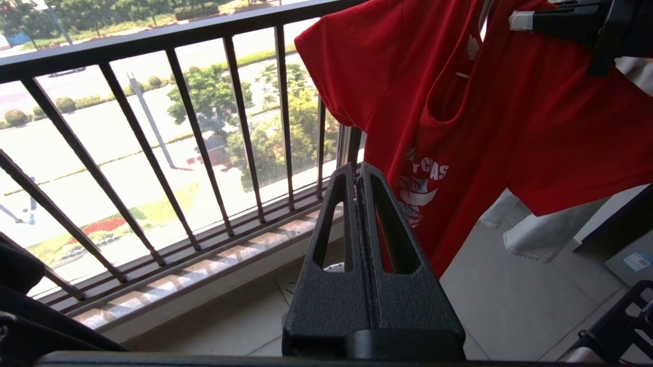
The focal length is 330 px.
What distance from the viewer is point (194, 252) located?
1257mm
